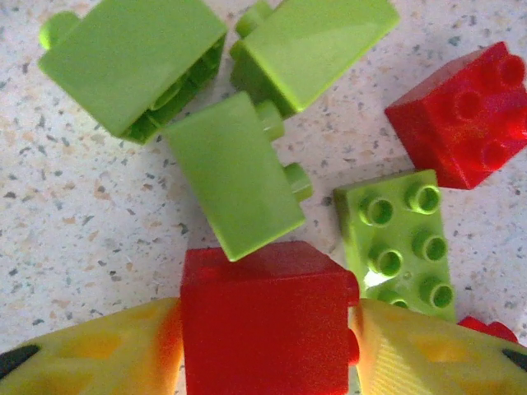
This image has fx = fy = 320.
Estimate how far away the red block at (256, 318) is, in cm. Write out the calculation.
Physical size ≈ 3.6 cm
Opposite edges: (182, 318), (347, 318)
Apparent size = 347 − 182 = 165 px
Distance = focal length × physical size / apparent size = 320 × 3.6 / 165 = 7.0 cm
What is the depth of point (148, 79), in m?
0.061
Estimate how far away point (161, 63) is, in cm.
6.2
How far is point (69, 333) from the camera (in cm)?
6.8
